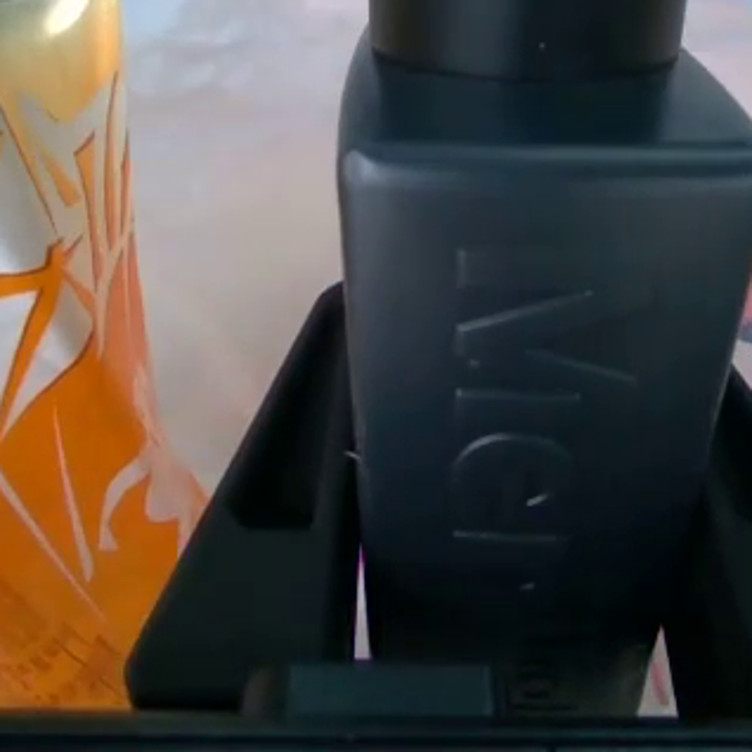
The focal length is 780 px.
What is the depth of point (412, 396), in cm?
7.0
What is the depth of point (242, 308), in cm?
22.9
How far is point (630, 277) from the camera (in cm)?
6.3
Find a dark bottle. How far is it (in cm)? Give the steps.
Position in the image: (554, 159)
Opposite edges: (346, 269), (750, 269)
Size in pixels = 750 - 346 = 404 px
Physical size ~ 3.3 cm
Distance = focal length * physical size / size in pixels = 780 * 3.3 / 404 = 6.4 cm
